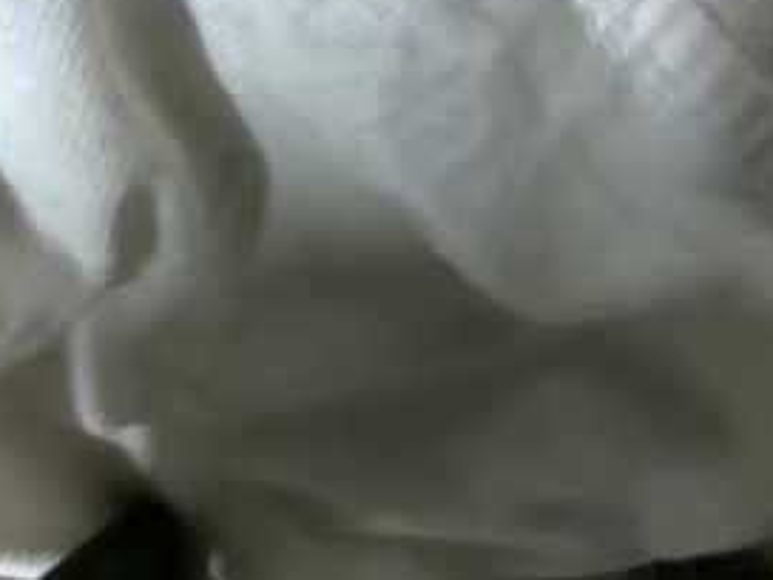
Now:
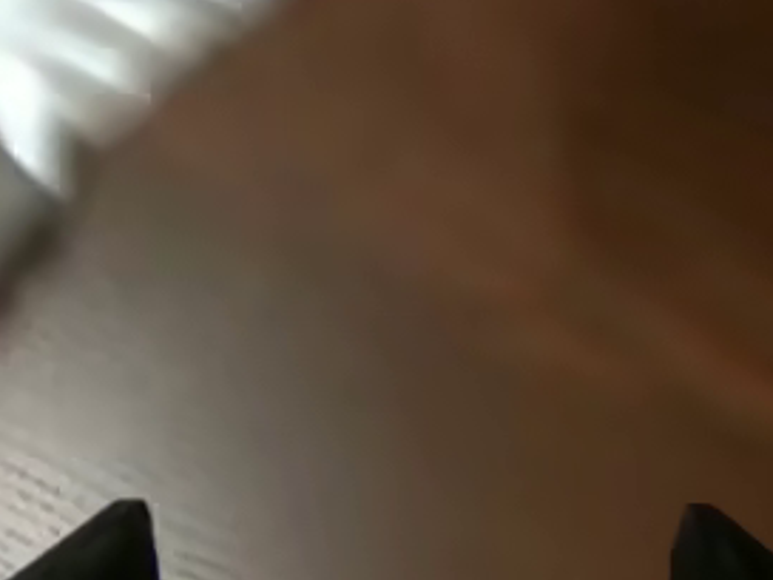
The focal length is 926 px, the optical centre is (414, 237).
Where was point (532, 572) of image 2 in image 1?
out of view
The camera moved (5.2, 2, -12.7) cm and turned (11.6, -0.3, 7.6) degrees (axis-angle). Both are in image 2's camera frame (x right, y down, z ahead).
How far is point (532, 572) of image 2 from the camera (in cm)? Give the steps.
Match in image 1: out of view, so can't triangulate
Depth by eye ≈ 23.2 cm
